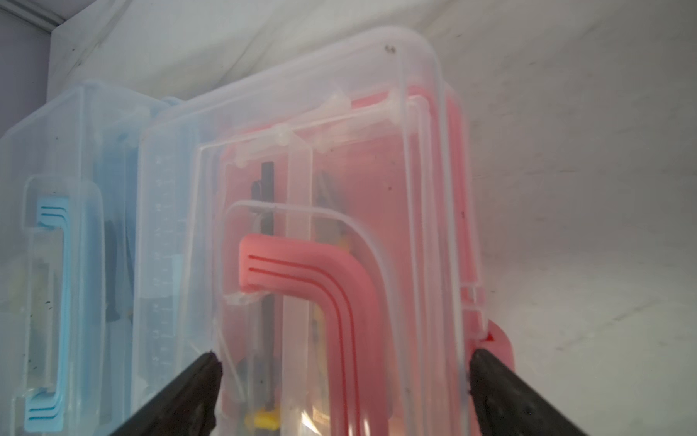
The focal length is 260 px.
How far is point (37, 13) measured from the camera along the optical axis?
17.10 inches

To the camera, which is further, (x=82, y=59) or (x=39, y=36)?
(x=39, y=36)

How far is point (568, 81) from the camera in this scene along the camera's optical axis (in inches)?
6.68

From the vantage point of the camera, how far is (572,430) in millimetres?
62

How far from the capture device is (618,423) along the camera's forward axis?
0.487ft

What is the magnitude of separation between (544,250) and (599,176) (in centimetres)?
5.1

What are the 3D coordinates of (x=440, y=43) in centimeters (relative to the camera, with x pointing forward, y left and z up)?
(20.0, -7.0, 12.4)

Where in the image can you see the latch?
(501, 348)

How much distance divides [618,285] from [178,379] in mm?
220

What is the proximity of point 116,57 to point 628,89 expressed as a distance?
0.57m

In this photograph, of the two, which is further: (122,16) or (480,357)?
(122,16)

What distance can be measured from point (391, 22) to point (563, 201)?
0.586 ft

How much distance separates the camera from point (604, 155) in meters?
0.16

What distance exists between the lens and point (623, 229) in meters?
0.15

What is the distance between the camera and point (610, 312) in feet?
0.50

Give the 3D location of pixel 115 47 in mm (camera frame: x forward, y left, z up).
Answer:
(376, 347, 236)

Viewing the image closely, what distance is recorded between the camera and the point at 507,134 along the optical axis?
0.590 ft

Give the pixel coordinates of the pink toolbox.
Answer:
[376, 151]

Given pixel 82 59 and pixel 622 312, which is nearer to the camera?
pixel 622 312
